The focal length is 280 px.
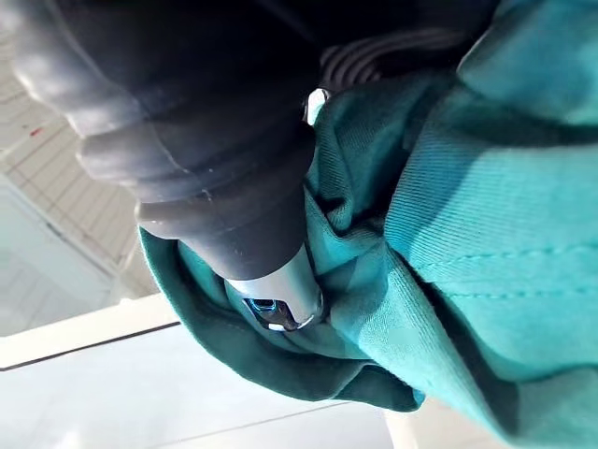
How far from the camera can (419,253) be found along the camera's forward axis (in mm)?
70

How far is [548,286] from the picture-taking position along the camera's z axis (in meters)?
0.066

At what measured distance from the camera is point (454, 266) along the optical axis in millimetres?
65

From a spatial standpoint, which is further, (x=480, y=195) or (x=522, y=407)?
(x=522, y=407)

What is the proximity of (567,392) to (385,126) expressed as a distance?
84 mm

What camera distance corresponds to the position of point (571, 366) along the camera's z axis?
0.072 metres

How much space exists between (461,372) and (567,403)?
0.031 m

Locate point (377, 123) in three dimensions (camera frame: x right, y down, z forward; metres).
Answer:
(0.021, -0.027, 0.069)

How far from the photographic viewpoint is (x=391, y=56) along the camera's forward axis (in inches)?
2.55

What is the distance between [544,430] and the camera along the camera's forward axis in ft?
0.235

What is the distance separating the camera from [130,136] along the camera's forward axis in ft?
0.180

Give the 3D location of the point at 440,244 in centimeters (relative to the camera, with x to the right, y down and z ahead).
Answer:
(3.4, 0.2, 6.4)

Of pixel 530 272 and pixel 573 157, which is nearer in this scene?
pixel 573 157

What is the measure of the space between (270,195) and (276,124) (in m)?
0.016

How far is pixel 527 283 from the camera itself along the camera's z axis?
6.7 centimetres

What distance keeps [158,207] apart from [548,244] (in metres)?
0.084

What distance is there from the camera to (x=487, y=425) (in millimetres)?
70

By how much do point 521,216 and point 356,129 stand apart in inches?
1.59

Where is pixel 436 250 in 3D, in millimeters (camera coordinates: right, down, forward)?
(34, 4, 66)

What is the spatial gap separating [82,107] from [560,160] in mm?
83
